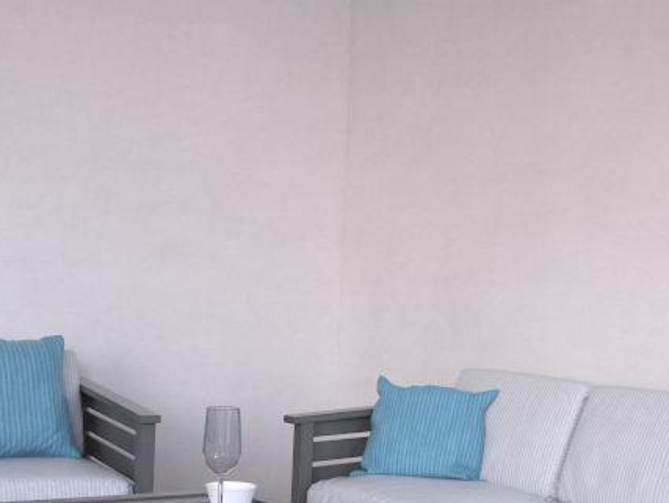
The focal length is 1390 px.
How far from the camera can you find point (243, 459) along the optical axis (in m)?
5.68

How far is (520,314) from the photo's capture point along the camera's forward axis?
492 cm

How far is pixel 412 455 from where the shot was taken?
4537 mm

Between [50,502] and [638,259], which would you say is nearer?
[50,502]

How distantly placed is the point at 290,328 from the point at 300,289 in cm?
17

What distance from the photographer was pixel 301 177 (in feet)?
19.1

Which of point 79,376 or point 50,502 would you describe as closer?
point 50,502

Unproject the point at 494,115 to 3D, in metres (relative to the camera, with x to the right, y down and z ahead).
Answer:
(0.59, -0.50, 5.11)

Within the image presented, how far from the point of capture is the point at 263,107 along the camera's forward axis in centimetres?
571

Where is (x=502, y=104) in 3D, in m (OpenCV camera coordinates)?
(0.61, -0.53, 5.07)

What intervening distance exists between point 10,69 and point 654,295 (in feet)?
8.03

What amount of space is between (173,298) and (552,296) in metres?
1.56

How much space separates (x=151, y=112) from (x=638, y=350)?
2146mm

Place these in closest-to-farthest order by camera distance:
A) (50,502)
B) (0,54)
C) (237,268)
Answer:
(50,502), (0,54), (237,268)

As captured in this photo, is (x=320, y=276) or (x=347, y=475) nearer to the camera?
(x=347, y=475)

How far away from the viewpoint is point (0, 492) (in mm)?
4272

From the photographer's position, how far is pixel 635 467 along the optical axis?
400cm

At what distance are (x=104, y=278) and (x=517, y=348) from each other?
1.60 m

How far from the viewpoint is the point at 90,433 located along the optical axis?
17.4 ft

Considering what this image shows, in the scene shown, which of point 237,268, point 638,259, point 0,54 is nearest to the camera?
point 638,259

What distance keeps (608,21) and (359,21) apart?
1.51 metres

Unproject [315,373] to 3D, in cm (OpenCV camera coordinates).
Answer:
(-8, 52, 586)

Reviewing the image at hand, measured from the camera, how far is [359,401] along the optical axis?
5.76m
